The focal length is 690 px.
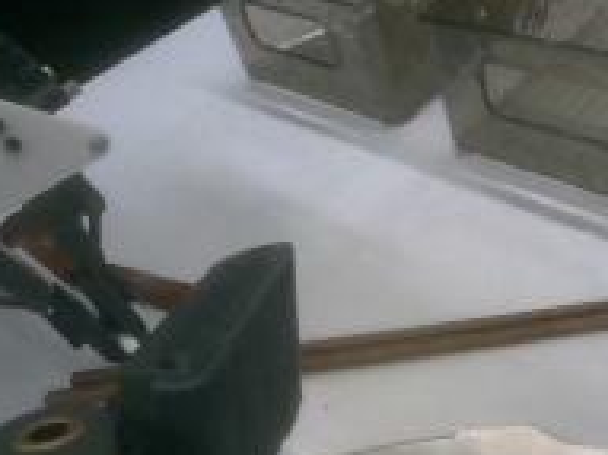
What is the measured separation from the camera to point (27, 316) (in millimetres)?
376

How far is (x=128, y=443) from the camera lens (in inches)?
2.76

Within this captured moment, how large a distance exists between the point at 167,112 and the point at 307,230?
18.8 cm

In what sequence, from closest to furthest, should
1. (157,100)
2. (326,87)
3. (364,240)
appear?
(364,240)
(326,87)
(157,100)

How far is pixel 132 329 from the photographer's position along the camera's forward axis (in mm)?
317

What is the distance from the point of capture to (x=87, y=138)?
236mm

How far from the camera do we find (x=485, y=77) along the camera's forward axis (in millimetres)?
316

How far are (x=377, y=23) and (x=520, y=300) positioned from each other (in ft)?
0.551

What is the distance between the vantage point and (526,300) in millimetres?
270

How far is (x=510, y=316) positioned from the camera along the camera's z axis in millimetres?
263

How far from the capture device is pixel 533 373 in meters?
0.244

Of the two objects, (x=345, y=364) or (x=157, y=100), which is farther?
(x=157, y=100)

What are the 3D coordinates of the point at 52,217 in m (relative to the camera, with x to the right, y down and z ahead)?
(-0.095, -0.003, 0.294)

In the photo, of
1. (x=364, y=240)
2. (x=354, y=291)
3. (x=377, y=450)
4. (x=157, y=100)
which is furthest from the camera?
(x=157, y=100)

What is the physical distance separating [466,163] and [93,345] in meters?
0.193

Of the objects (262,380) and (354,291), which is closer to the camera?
(262,380)

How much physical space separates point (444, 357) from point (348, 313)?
52 mm

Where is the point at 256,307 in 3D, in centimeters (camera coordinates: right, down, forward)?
(-0.5, 0.9, 8.2)

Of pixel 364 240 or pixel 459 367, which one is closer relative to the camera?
pixel 459 367

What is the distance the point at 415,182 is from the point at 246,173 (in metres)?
0.106

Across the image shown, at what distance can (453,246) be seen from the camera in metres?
0.309

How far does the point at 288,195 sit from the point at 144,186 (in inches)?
3.91

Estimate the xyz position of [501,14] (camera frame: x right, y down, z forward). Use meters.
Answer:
(0.103, -0.112, 0.351)
